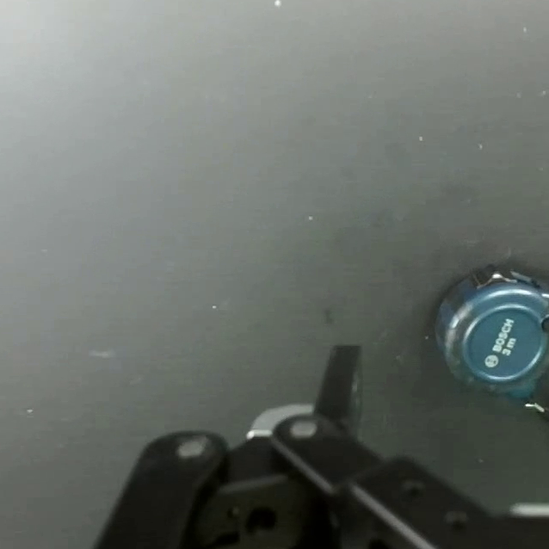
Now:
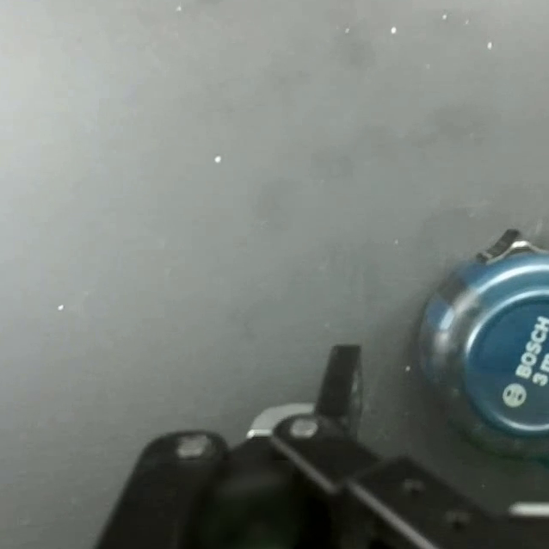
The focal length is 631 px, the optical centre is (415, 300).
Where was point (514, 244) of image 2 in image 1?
[493, 276]
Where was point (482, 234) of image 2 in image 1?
[473, 258]
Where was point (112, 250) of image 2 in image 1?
[244, 273]
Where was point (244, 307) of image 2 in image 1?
[326, 304]
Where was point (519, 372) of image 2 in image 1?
[494, 348]
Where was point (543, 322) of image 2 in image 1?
[509, 321]
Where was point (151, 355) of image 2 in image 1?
[268, 334]
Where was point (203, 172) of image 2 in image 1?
[300, 225]
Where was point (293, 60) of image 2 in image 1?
[356, 156]
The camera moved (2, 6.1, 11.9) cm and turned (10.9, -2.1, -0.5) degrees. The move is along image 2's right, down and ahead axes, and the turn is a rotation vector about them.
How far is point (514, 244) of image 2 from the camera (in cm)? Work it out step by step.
Same point in image 1: (493, 276)
Lens distortion: small
With the camera's turn undone = (493, 276) rotated by (-10.9, 2.1, 0.5) degrees = (517, 398)
Parallax in y = 398 − 244 = 154 px
Pixels from centre = 398 − 300 = 98 px
Depth = (focal length × move down − pixels from centre × move ahead) / parallax = (631 × 6.1 − 98 × 11.9) / 154 = (3849.1 − 1166.2) / 154 = 2682.9 / 154 = 17.4 cm
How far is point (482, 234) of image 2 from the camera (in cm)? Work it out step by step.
Same point in image 1: (473, 258)
Lens distortion: small
With the camera's turn undone = (473, 258) rotated by (-10.9, 2.1, 0.5) degrees = (497, 379)
Parallax in y = 379 − 234 = 145 px
Pixels from centre = 379 − 300 = 79 px
Depth = (focal length × move down − pixels from centre × move ahead) / parallax = (631 × 6.1 − 79 × 11.9) / 145 = (3849.1 − 940.1) / 145 = 2909 / 145 = 20.1 cm
